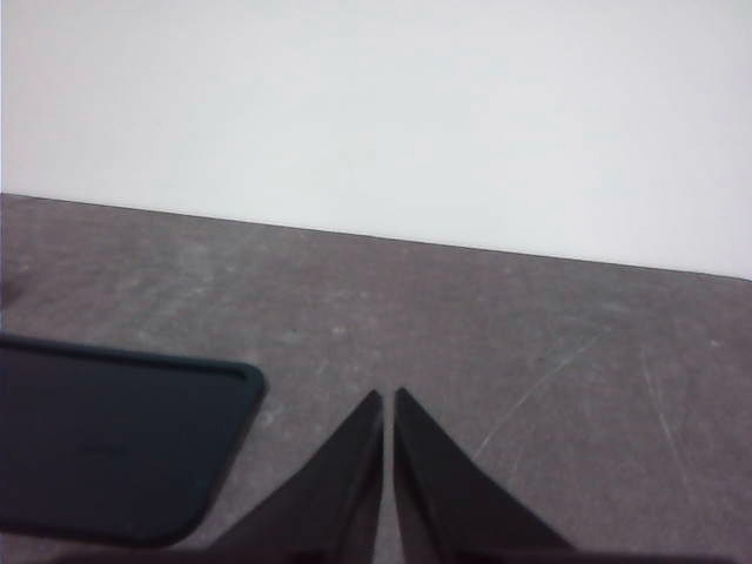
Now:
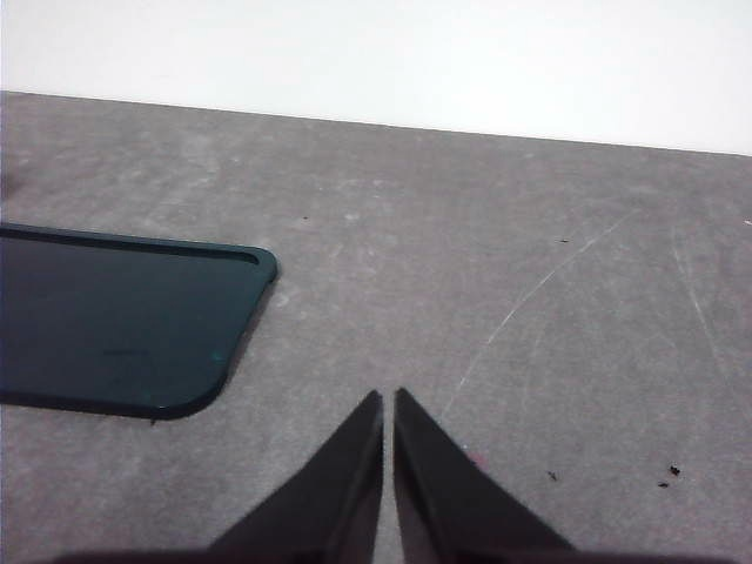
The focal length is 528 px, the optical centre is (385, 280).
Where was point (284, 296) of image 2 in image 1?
[269, 415]
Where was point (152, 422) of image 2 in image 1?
[133, 549]
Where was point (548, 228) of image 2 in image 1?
[525, 346]
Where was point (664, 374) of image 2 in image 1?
[636, 504]
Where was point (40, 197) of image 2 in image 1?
[38, 306]
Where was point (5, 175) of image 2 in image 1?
[5, 282]
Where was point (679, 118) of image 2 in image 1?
[646, 238]
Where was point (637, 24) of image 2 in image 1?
[603, 156]
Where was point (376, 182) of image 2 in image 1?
[363, 295]
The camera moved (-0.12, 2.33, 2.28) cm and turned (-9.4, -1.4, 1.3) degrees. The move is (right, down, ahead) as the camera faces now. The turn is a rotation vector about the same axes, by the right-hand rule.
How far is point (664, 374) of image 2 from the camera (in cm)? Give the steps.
In image 1: (636, 504)
Lens distortion: small
Corrected for the turn = (636, 504) rotated by (9.4, 1.4, -1.3) degrees = (642, 404)
Disparity in y = 404 - 374 = 30 px
Pixels from centre = 404 - 280 = 124 px
Depth = (focal length * move down - pixels from centre * move ahead) / disparity = (528 * 2.33 - 124 * 2.28) / 30 = (1230.24 - 282.72) / 30 = 947.52 / 30 = 31.6 cm
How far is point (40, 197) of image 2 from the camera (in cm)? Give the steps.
In image 1: (38, 306)
Lens distortion: small
Corrected for the turn = (38, 306) rotated by (9.4, 1.4, -1.3) degrees = (54, 227)
Disparity in y = 227 - 197 = 30 px
Pixels from centre = 227 - 280 = -53 px
Depth = (focal length * move down - pixels from centre * move ahead) / disparity = (528 * 2.33 - (-53) * 2.28) / 30 = (1230.24 - (-120.84)) / 30 = 1351.08 / 30 = 45.0 cm
